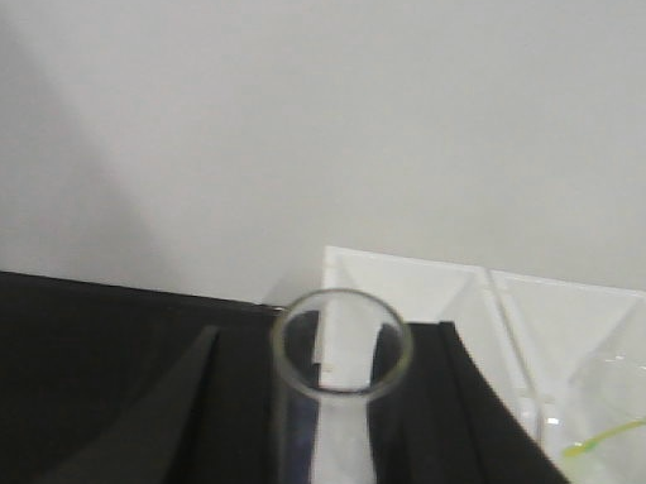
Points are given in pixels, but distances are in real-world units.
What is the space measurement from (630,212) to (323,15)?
36.4 cm

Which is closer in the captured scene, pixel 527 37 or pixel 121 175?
pixel 527 37

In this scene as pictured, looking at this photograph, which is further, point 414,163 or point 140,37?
point 414,163

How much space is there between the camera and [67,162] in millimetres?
616

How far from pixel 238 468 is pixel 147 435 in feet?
0.039

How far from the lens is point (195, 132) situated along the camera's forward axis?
0.598 metres

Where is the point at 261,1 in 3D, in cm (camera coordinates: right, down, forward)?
(-5.4, -21.1, 54.0)

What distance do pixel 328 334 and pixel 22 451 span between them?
0.467 m

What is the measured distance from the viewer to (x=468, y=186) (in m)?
0.620

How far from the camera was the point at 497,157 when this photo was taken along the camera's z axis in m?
0.604

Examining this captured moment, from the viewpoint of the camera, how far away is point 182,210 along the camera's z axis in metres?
0.639

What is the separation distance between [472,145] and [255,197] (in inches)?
8.64

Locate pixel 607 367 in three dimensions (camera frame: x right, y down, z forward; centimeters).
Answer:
(25.7, 11.3, 57.4)

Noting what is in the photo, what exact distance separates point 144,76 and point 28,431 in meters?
0.316

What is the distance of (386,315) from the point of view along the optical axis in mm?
106

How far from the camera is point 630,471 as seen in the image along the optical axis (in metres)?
0.509

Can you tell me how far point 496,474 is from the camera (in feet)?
0.250

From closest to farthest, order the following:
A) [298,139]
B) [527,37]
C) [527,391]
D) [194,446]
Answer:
[194,446] < [527,391] < [527,37] < [298,139]

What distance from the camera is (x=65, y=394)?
0.544 m

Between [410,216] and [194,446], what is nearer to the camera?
[194,446]

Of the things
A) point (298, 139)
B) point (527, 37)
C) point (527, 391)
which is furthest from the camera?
point (298, 139)

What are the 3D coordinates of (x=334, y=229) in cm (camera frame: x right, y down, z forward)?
(1.2, -1.3, 64.5)

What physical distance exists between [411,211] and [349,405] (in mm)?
558
